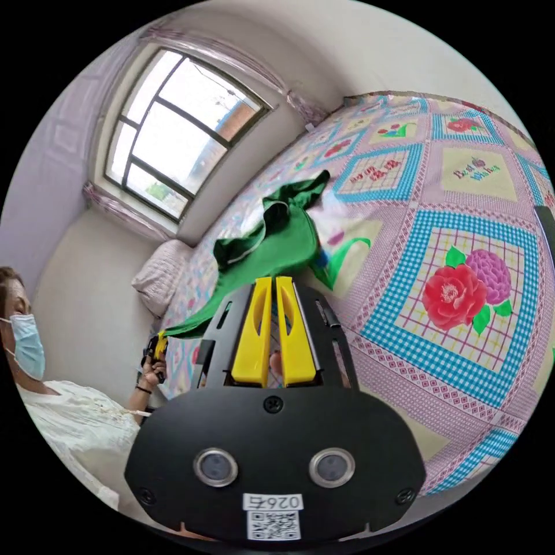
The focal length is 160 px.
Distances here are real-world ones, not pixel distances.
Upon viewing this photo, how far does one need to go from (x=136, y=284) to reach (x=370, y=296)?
260.0cm

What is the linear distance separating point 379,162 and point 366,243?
11.70 inches

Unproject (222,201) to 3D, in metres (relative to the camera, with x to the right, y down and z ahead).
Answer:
(-0.688, -1.025, 1.854)

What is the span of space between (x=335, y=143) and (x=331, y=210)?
0.54 meters

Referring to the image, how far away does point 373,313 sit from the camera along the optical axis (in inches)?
9.18

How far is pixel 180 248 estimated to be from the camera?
227.4 cm

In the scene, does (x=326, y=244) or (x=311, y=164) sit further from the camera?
(x=311, y=164)

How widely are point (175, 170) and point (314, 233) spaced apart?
92.74 inches

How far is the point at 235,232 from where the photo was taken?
3.312ft

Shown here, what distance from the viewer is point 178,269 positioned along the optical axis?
2.16 m

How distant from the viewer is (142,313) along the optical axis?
2.01m

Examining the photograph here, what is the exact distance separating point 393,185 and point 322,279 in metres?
0.29

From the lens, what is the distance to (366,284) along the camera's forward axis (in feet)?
0.86

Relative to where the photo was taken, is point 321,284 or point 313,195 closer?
point 321,284

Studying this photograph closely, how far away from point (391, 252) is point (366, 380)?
0.714ft

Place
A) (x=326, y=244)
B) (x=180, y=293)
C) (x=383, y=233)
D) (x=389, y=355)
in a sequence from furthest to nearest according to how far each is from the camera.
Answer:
(x=180, y=293) → (x=326, y=244) → (x=383, y=233) → (x=389, y=355)

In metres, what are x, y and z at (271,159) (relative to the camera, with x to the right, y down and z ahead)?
(-0.063, -1.312, 1.454)

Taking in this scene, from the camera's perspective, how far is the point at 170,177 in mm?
1712

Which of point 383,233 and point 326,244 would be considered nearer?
point 383,233

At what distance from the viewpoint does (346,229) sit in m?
0.35

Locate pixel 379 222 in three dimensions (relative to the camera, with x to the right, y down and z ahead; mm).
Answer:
(212, -125, 287)

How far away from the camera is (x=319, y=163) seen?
1.992 feet

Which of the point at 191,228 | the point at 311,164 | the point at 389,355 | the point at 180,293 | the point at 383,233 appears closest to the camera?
the point at 389,355
